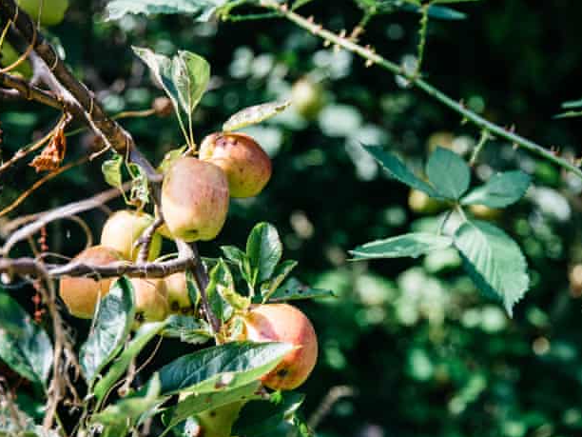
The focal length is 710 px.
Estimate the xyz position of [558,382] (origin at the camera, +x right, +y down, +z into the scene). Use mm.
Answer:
(807, 494, 2114)

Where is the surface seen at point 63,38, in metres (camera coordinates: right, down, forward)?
(-0.39, -0.31, 1.25)

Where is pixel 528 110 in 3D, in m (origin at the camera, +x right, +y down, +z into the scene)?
(0.76, -0.34, 2.23)

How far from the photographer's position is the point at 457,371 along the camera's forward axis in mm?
2099

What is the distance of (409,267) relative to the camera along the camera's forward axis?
208 cm

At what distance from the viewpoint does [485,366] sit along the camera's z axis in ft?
7.10

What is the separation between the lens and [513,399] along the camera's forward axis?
6.74 feet

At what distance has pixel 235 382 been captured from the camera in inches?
21.8

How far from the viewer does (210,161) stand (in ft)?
2.36

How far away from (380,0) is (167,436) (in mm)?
729

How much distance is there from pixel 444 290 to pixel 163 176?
1898 mm

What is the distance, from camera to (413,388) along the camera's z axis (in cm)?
216

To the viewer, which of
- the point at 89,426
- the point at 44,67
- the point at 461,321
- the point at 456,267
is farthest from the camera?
the point at 461,321

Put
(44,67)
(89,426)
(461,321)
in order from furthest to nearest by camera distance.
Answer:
(461,321) → (44,67) → (89,426)

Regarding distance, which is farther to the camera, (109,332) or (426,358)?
(426,358)

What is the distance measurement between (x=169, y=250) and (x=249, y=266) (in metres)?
0.22

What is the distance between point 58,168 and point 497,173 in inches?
21.1

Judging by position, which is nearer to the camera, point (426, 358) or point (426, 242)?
point (426, 242)

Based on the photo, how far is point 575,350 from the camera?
2113 mm

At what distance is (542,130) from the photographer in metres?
2.25

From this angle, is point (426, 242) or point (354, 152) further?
point (354, 152)
